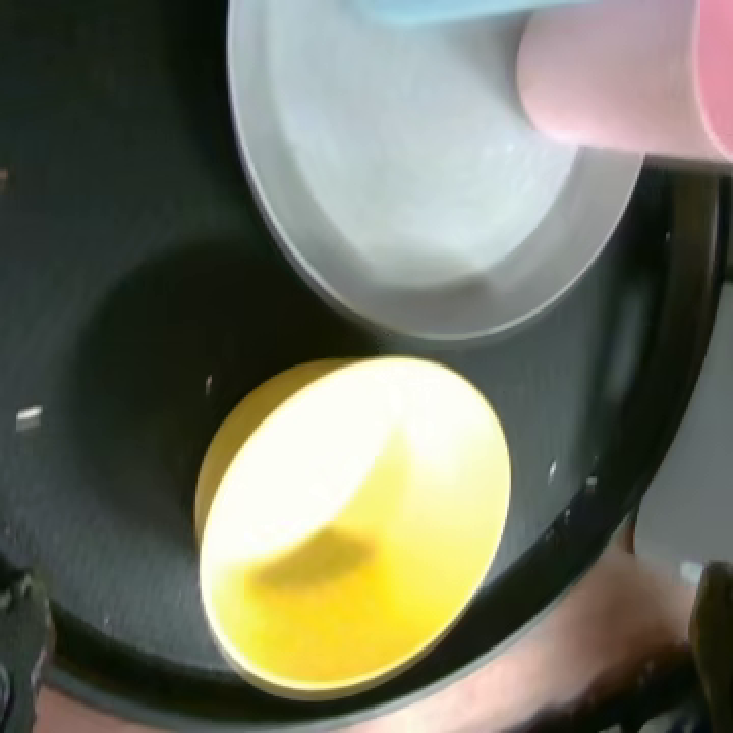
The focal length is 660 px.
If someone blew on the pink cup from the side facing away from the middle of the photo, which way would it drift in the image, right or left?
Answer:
Left.
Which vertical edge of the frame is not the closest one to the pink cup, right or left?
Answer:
Left.
